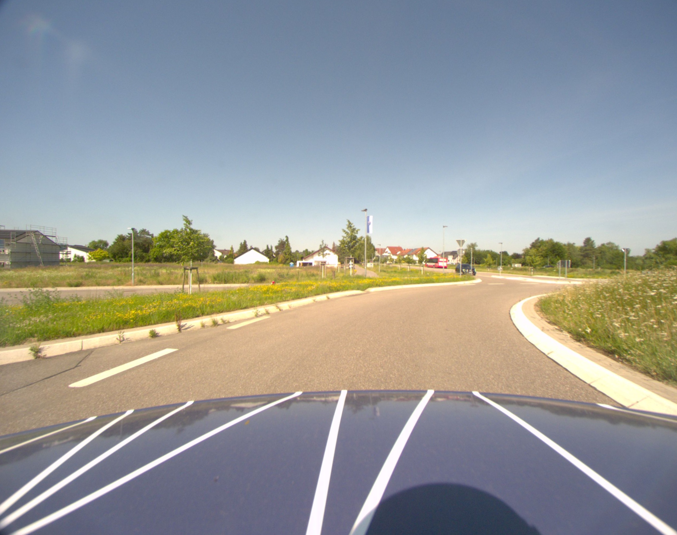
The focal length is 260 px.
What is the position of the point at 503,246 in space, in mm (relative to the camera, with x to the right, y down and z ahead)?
(28299, -3585, 42923)

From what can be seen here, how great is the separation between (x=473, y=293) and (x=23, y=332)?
50.8 feet

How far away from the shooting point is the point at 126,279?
23666 millimetres

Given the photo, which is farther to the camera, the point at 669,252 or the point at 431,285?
the point at 669,252

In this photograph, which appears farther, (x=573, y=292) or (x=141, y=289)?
(x=141, y=289)

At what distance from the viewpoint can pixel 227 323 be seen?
690cm

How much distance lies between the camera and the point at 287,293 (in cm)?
1091

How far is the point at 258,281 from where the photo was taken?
980 inches

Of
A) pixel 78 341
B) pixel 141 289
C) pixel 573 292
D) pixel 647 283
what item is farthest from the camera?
pixel 141 289

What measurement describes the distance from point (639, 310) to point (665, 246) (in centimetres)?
11461

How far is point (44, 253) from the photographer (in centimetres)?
6129

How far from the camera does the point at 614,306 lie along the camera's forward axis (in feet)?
20.3

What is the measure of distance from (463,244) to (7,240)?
83893mm

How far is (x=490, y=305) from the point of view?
32.1ft

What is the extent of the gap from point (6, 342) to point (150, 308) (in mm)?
2768

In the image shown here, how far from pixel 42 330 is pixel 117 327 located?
132 cm

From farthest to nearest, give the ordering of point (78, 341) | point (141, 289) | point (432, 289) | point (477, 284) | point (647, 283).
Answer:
1. point (141, 289)
2. point (477, 284)
3. point (432, 289)
4. point (647, 283)
5. point (78, 341)

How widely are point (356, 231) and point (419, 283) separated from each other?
6123mm

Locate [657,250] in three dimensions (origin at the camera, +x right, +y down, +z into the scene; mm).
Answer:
(97735, -5318, 75467)

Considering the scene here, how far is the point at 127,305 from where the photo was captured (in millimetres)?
8614

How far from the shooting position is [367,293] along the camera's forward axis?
1346 cm

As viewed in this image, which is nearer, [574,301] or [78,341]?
[78,341]

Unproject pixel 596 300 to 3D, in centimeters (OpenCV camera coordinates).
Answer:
(728, 92, 704)
